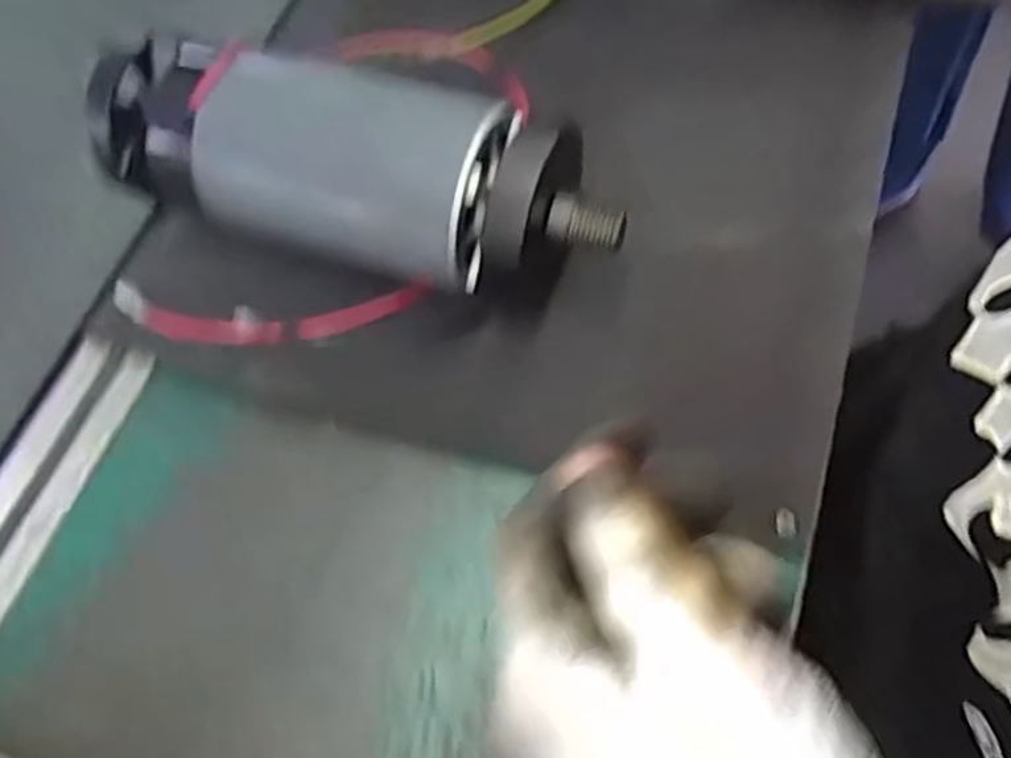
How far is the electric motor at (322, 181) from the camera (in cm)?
37.1
